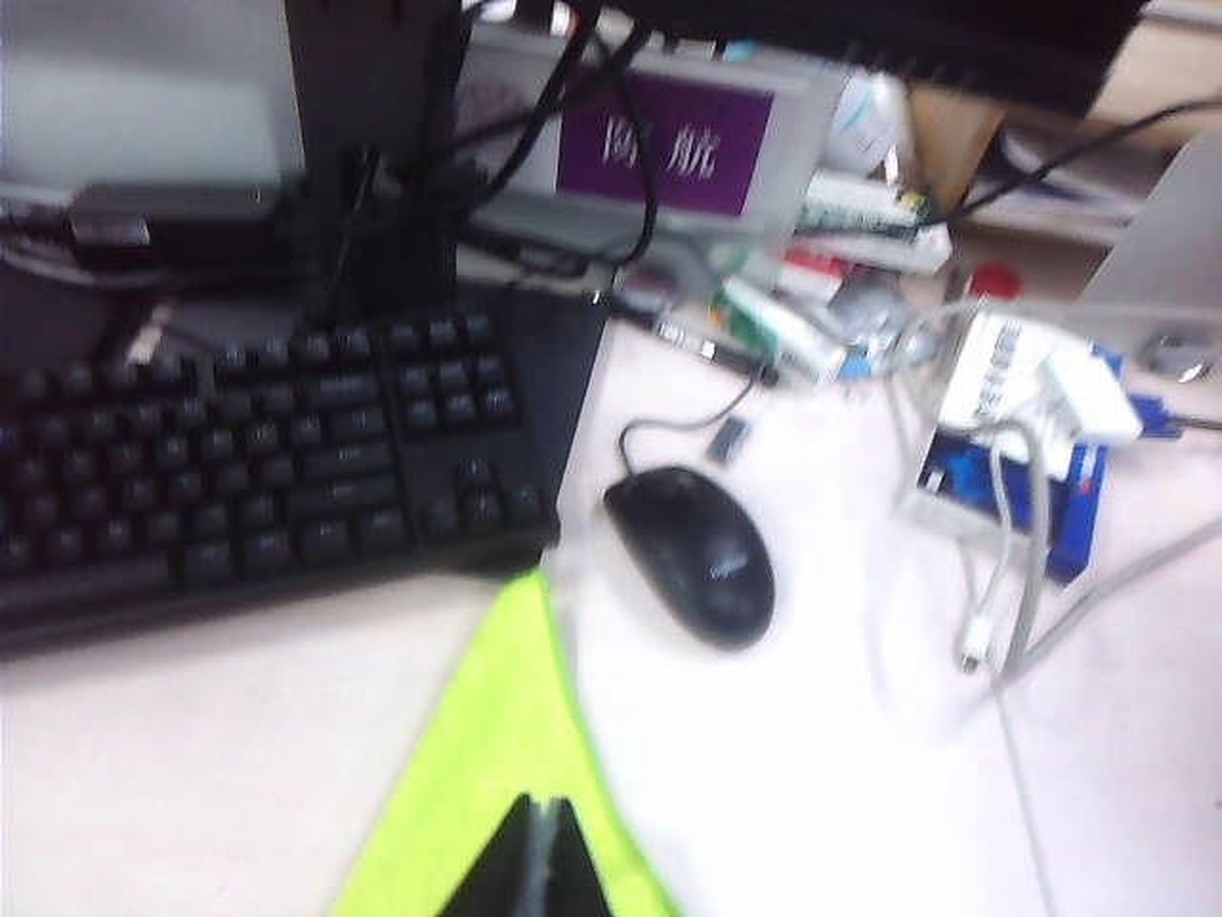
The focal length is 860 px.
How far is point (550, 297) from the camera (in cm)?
54.8
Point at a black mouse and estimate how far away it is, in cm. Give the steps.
Position in the image: (701, 553)
Edges: (645, 472), (759, 635)
Size in the image = sqrt((759 - 645)**2 + (635 - 472)**2) = 199 px
Physical size ~ 10.1 cm
Distance from the camera = focal length * physical size / size in the image = 860 * 10.1 / 199 = 43.6 cm
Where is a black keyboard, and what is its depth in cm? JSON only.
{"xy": [298, 463], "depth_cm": 40.5}
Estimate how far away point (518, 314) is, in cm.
53.3
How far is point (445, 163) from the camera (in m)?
0.437
